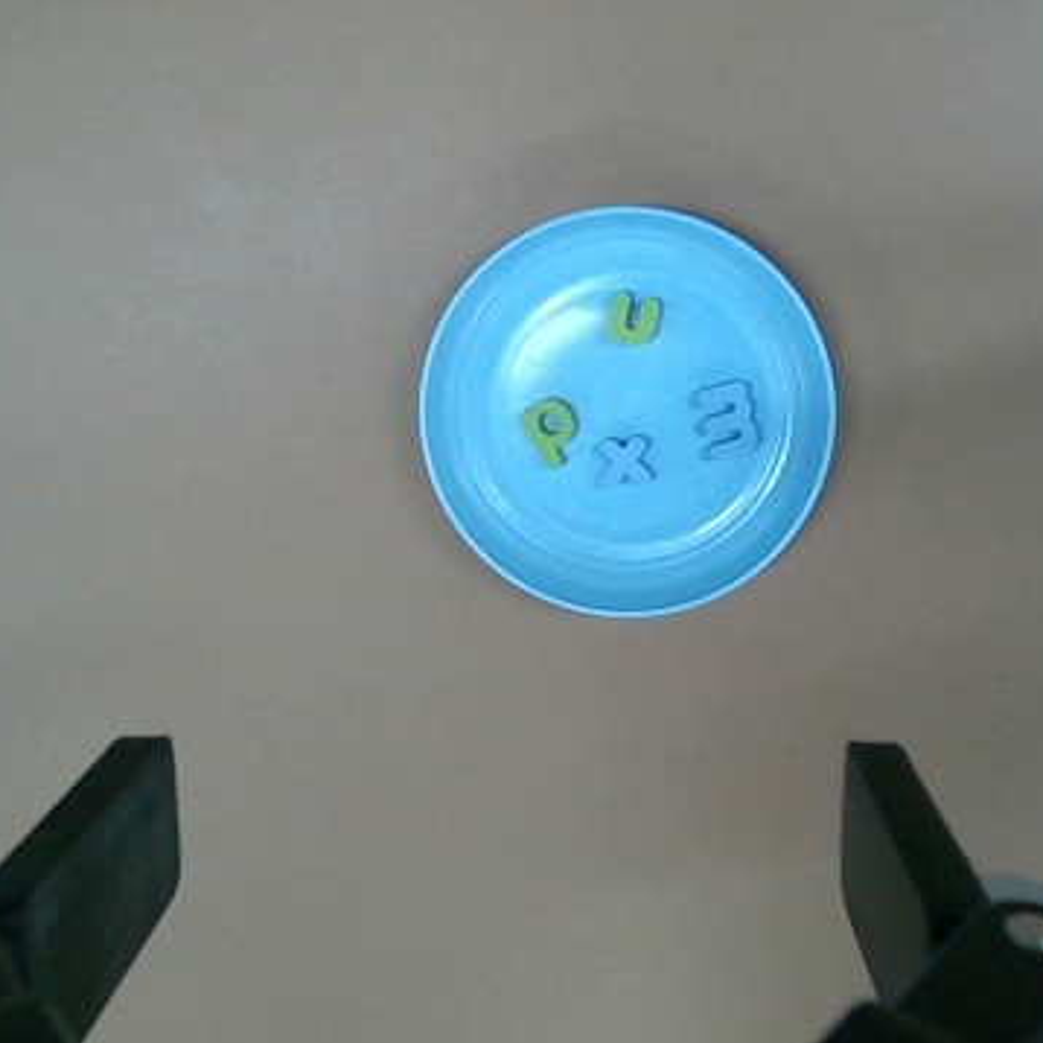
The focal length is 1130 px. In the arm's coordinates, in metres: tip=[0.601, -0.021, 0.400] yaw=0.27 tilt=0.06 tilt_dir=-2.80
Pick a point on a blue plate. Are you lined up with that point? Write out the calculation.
Blue plate: at (624, 380)
Spot straight below the gripper: (607, 429)
Gap right in the image ≈ 0.009 m
Gap up in the image ≈ 0.025 m
Image right, in the arm's axes = (cos(yaw), sin(yaw)) = (cos(0.27), sin(0.27)) = (0.964, 0.267)
Image up, in the arm's axes = (-sin(yaw), cos(yaw)) = (-0.267, 0.964)
Move = gap right × image right + gap up × image up = 0.009 × (0.964, 0.267) + 0.025 × (-0.267, 0.964) = (0.002, 0.027) m
Goal = tip + move = (0.601, -0.021) + (0.002, 0.027) = (0.603, 0.006) m
Distance to move = √(0.002² + 0.027²) = 0.027 m
Lined up (within 0.02 m)? 0.027 ≥ 0.02, so no
